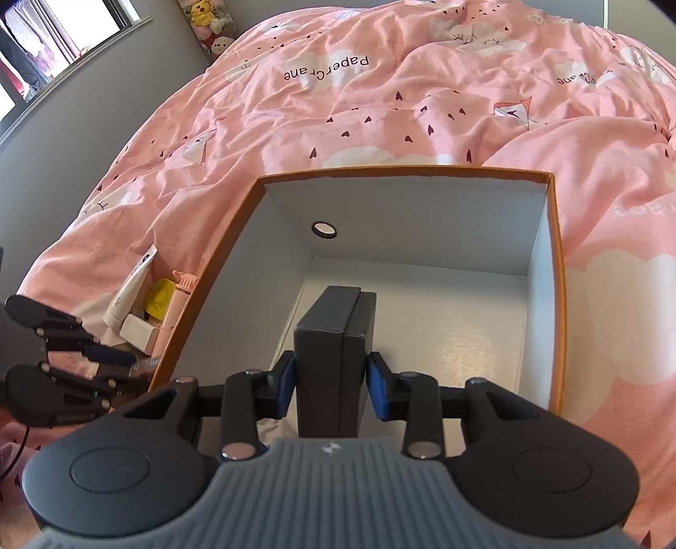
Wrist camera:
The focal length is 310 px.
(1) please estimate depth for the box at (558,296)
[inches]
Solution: The z-distance from the camera to the box at (558,296) is 4.9 inches.
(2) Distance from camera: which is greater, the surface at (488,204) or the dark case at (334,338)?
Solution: When the surface at (488,204) and the dark case at (334,338) are compared by camera distance, the farther is the surface at (488,204).
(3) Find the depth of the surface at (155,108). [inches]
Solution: Along the camera's viewing axis, the surface at (155,108) is 57.3 inches out.
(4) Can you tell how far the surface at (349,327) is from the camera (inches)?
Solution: The depth of the surface at (349,327) is 5.3 inches.
